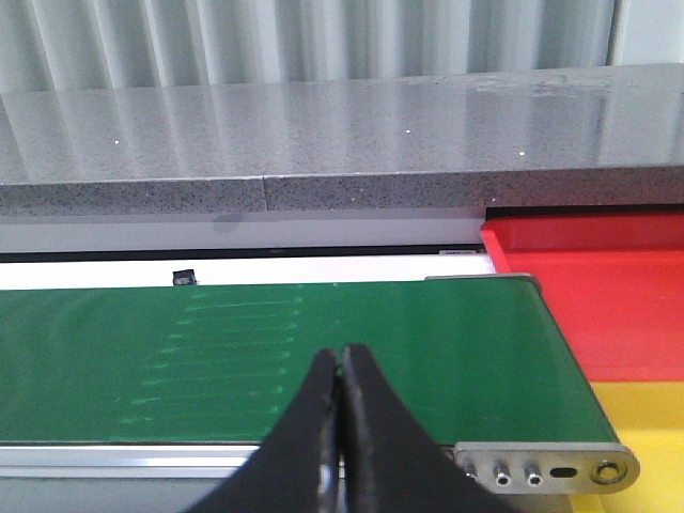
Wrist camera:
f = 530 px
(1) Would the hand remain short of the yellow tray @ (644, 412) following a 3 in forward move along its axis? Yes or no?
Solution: Yes.
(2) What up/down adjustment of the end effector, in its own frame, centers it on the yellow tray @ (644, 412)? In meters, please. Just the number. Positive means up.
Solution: -0.140
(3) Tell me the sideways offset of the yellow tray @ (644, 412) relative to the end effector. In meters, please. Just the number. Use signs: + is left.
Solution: -0.184
